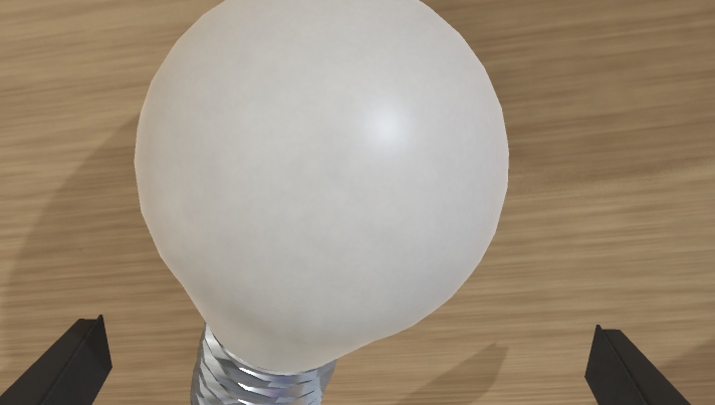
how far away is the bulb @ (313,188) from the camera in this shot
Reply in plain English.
The depth is 0.067 metres.
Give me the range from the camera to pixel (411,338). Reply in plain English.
Estimated at 0.148 metres.
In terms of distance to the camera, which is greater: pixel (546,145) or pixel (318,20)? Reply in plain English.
Pixel (546,145) is farther.
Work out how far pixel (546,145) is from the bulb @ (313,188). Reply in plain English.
0.067 metres or so.
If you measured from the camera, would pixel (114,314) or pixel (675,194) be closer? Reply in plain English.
Pixel (675,194) is nearer.
